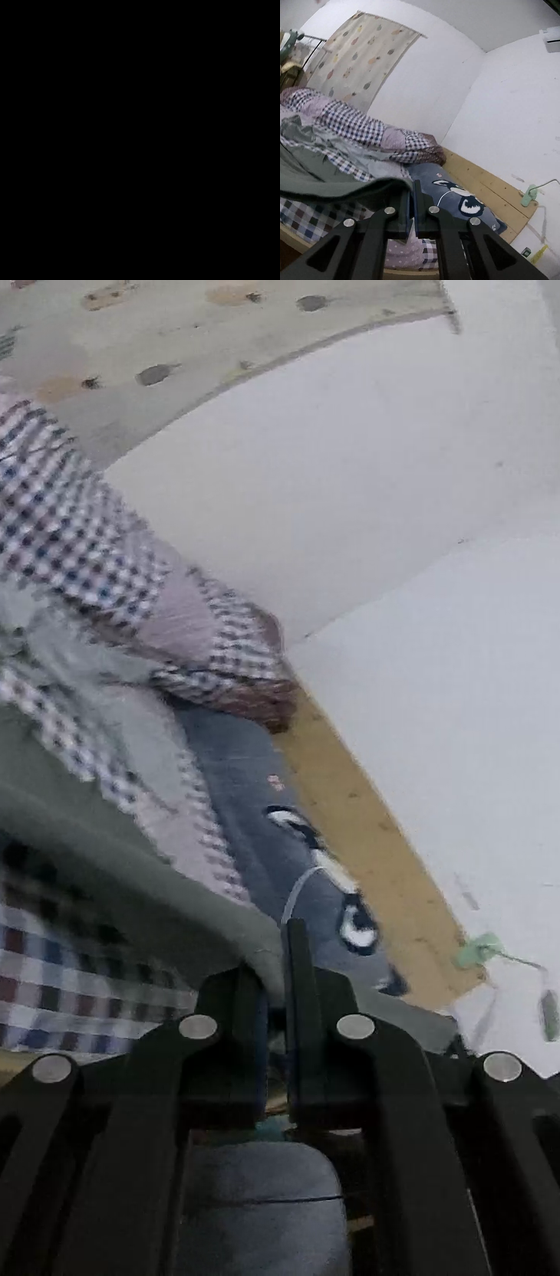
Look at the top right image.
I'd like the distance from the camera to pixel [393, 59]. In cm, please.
Roughly 150.5 cm.

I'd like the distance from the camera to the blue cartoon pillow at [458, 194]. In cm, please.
Roughly 66.1 cm.

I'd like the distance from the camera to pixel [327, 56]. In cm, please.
Roughly 122.6 cm.

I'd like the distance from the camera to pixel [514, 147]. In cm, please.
Roughly 80.2 cm.

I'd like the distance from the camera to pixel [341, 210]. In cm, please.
Roughly 32.9 cm.

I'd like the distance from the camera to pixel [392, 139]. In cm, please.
Roughly 120.8 cm.

